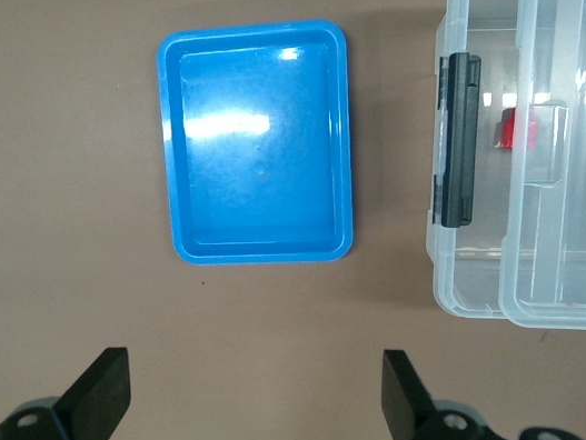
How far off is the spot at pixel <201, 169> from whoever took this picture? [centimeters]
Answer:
roughly 64.4 cm
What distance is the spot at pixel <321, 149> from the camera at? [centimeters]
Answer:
roughly 62.8 cm
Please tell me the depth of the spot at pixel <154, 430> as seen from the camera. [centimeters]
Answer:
roughly 72.4 cm
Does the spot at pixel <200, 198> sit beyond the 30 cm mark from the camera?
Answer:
yes
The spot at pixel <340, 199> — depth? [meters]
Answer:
roughly 0.618 m
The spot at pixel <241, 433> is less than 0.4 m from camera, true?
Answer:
no
